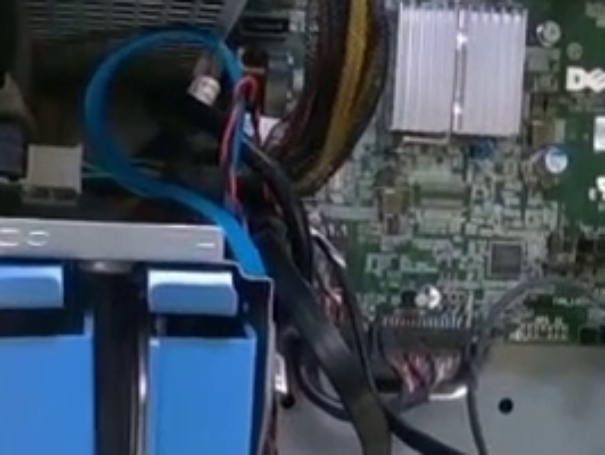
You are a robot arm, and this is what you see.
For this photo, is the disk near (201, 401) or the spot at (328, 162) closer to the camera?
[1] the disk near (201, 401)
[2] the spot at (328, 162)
[1] the disk near (201, 401)
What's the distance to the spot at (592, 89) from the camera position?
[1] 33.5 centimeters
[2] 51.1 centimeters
[1] 33.5 centimeters
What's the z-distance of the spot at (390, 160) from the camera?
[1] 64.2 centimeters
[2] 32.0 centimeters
[2] 32.0 centimeters
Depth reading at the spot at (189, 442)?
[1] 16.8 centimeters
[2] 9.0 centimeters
[1] 16.8 centimeters
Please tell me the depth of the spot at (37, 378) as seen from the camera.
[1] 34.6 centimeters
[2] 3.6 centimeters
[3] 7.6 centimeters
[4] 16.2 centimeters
[4] 16.2 centimeters
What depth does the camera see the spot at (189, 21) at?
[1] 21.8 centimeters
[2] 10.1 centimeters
[1] 21.8 centimeters
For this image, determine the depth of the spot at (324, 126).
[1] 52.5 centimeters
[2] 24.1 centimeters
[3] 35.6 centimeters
[2] 24.1 centimeters
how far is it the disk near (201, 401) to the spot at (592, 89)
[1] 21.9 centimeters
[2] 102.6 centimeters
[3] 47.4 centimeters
[1] 21.9 centimeters
